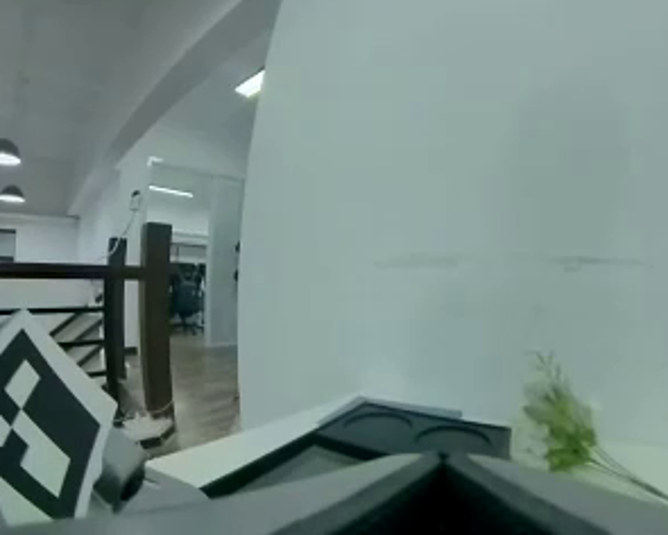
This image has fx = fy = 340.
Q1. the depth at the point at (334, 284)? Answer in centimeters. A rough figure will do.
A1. roughly 80cm

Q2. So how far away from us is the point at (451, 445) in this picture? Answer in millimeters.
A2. roughly 309mm

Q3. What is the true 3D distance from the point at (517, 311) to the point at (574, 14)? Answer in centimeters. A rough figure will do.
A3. roughly 56cm

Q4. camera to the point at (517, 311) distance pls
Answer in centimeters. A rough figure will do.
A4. roughly 49cm

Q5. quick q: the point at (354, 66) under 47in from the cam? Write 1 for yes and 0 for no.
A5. 1

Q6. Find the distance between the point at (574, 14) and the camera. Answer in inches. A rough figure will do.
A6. roughly 17in

